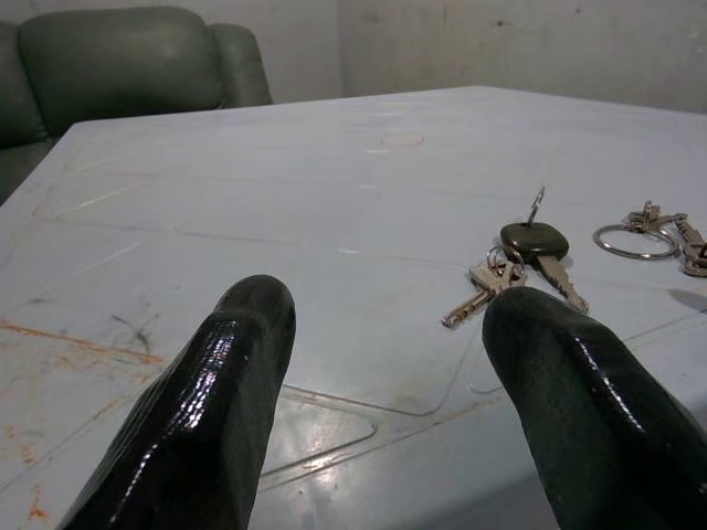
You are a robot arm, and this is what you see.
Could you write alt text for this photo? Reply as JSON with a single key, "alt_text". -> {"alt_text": "Two glossy black gripper fingers reach over a scuffed white tabletop with metal keys on the right and a green padded seat behind."}
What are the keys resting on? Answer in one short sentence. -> The keys are resting on a scratched, whitish tabletop.
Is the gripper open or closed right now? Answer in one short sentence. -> The gripper is open, with a clear gap between its two fingers.
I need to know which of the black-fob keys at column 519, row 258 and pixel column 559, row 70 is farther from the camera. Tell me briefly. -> That's pixel column 559, row 70.
